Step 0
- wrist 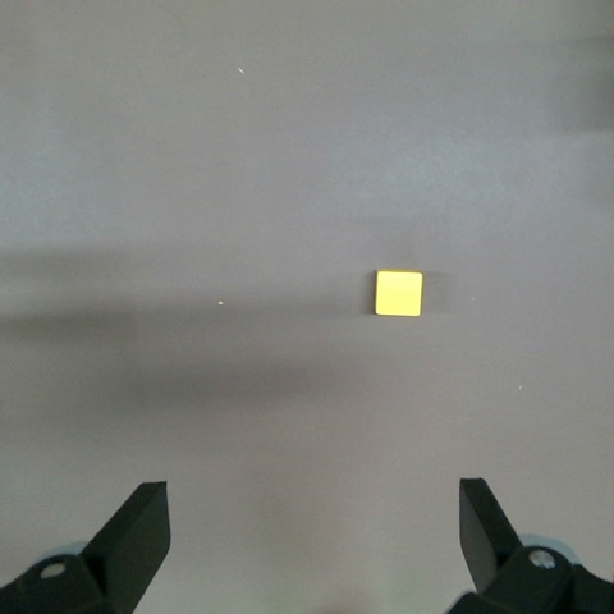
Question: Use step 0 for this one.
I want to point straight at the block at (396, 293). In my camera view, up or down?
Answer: up

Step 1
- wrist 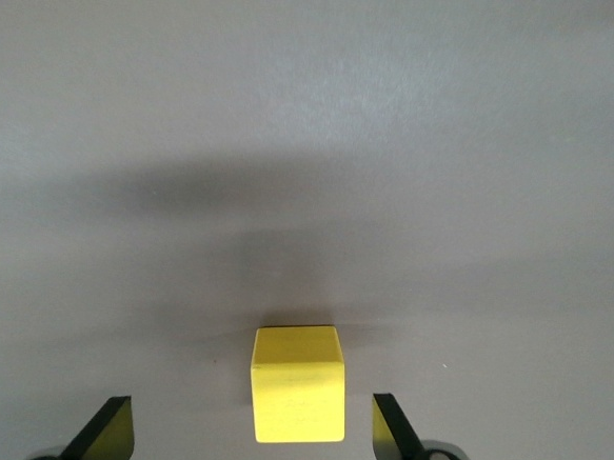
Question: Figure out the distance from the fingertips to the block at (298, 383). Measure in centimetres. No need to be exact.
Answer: 6

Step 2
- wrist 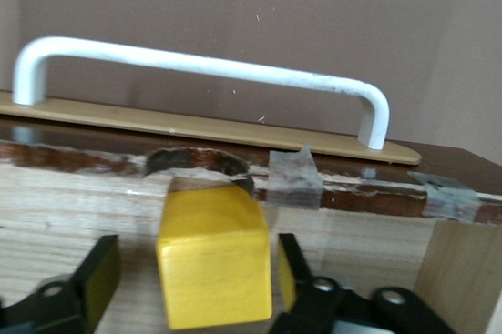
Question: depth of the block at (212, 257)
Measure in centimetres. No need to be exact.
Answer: 15

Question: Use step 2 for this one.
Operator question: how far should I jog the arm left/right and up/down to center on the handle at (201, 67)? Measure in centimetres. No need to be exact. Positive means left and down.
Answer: (+0, -8)

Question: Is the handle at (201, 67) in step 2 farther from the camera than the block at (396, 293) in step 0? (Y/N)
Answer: N

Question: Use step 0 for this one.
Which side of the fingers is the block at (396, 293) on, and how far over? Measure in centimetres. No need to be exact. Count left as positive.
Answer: -7

